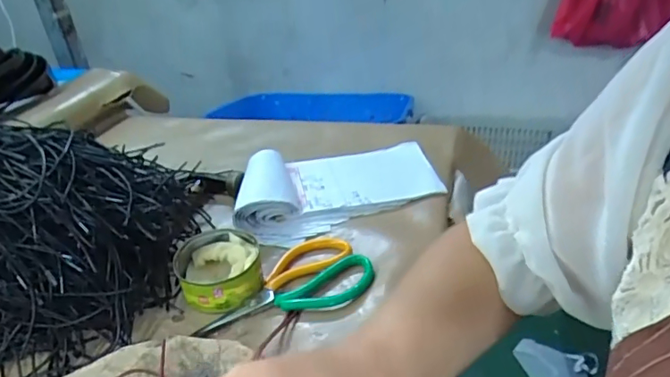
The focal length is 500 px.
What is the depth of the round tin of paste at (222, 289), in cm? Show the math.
Edge pixels: (173, 270), (262, 270)
Actual size ≈ 8.8 cm
Apparent size = 262 − 173 = 89 px
Depth = focal length × actual size ÷ apparent size = 500 × 8.8 ÷ 89 = 49.4 cm
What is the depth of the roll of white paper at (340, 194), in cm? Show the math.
Edge pixels: (234, 203), (447, 191)
Actual size ≈ 26.3 cm
Apparent size = √((447 − 234)² + (203 − 191)²) = 213 px
Depth = focal length × actual size ÷ apparent size = 500 × 26.3 ÷ 213 = 61.7 cm
